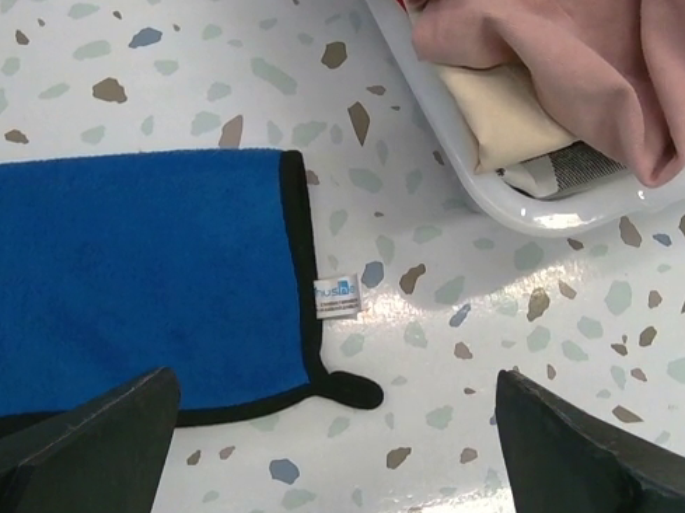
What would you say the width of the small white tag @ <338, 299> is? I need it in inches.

Around 1.0 inches, I'd say.

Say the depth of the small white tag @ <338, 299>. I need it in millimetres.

Somewhere near 291 millimetres.

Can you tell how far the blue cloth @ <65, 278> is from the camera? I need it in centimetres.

Depth: 28.0 centimetres.

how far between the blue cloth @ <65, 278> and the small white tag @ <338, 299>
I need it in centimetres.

About 14.2 centimetres, straight-line.

